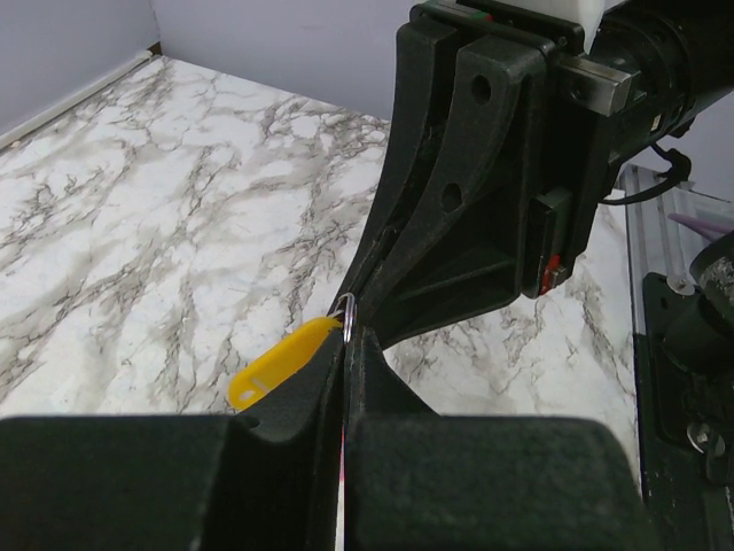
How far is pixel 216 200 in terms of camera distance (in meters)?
0.49

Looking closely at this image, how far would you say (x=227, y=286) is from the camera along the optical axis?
0.42 meters

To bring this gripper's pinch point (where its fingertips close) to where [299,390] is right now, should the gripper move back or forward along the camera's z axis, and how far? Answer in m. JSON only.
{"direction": "back", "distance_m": 0.059}

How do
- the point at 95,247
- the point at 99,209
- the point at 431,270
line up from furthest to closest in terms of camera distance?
the point at 99,209 > the point at 95,247 > the point at 431,270

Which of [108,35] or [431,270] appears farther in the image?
[108,35]

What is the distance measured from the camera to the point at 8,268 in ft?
1.33

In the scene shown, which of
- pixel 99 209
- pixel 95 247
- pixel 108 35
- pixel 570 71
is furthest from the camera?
pixel 108 35

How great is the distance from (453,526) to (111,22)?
805 millimetres

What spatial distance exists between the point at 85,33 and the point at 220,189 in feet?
1.07

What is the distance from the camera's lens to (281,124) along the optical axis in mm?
605

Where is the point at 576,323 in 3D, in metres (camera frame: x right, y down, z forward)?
(0.204, 0.041, 0.445)

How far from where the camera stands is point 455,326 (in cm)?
42.4

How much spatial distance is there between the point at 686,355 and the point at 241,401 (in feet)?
1.35

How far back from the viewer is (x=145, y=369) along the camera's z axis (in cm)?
35.9

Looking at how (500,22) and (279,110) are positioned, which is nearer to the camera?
(500,22)

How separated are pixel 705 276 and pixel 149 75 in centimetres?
72.1

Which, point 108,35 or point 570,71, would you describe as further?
point 108,35

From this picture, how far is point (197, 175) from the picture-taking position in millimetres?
518

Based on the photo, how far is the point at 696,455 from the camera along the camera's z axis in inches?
14.40

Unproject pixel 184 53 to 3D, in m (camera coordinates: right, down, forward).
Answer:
(-0.306, -0.373, 0.729)

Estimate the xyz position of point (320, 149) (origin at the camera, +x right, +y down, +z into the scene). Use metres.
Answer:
(-0.065, -0.170, 0.579)

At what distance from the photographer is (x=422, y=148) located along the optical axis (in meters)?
0.15

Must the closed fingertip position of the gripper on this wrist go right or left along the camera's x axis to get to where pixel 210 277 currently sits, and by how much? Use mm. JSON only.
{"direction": "left", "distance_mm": 145}

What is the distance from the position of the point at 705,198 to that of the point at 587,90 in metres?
0.64

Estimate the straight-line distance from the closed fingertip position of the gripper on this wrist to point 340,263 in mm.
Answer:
311

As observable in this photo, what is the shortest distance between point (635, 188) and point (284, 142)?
0.47 meters

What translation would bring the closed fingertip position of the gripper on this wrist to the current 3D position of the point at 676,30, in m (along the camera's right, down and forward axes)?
(0.115, -0.107, 0.008)
